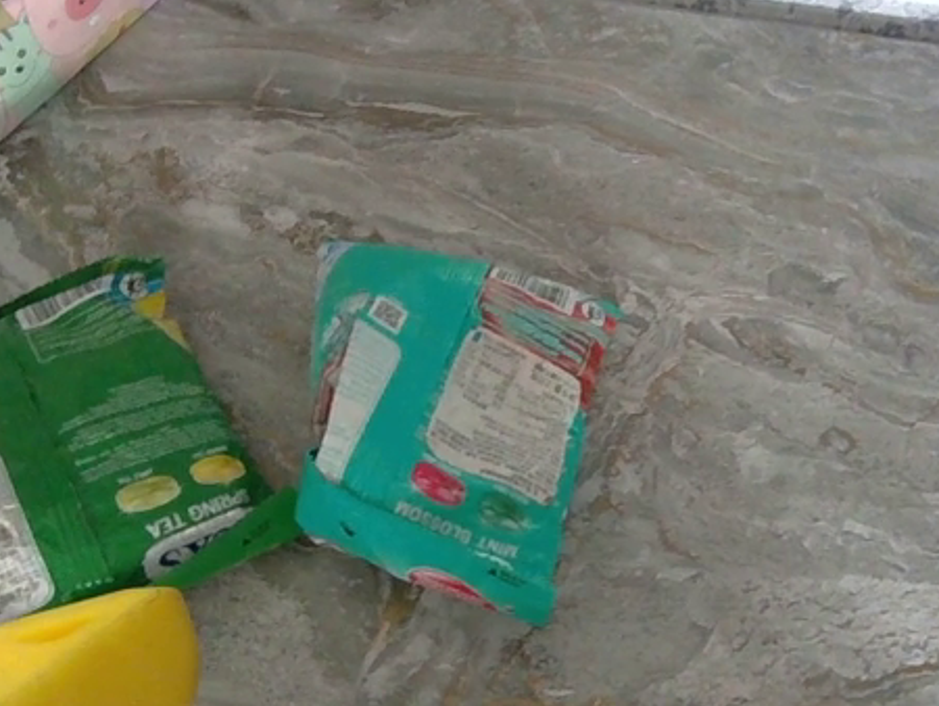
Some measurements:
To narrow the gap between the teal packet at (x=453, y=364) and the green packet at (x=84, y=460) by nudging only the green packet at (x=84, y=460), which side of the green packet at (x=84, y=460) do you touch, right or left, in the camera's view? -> left
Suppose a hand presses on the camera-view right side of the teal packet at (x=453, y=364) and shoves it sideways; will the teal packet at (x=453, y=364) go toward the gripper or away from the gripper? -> away from the gripper
